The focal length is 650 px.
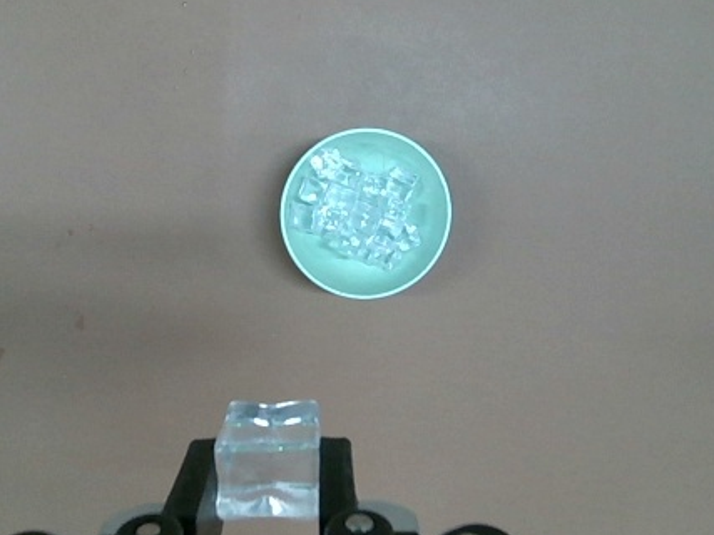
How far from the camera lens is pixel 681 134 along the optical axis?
57.9 centimetres

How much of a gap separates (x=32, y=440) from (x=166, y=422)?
122 millimetres

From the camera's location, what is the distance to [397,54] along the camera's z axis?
540mm

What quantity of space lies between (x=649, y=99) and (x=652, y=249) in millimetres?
133

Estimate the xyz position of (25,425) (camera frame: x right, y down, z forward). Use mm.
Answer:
(-297, 142, 564)

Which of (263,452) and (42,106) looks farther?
(42,106)

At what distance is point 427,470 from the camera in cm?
61.4

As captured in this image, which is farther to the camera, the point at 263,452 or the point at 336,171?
the point at 336,171

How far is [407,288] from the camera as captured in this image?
1.896 ft

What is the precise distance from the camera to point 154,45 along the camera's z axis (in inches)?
20.29

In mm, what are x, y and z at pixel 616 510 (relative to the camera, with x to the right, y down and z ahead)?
(246, 232, 643)

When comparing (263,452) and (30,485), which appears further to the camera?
(30,485)

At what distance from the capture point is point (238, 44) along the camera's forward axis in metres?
0.52

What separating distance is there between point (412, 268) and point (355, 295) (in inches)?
2.06

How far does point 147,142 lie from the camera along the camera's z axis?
20.84 inches

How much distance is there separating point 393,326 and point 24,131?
14.09 inches

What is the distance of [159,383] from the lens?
0.57 meters

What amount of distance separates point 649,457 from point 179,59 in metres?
0.56

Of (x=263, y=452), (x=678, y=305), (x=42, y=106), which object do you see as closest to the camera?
(x=263, y=452)

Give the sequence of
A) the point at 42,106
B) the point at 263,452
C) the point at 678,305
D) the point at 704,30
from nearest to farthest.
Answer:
the point at 263,452
the point at 42,106
the point at 704,30
the point at 678,305

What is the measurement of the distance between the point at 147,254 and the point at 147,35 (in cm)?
18.3

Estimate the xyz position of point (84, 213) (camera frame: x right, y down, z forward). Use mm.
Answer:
(-232, -46, 534)

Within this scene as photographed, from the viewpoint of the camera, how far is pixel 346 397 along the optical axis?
1.940ft
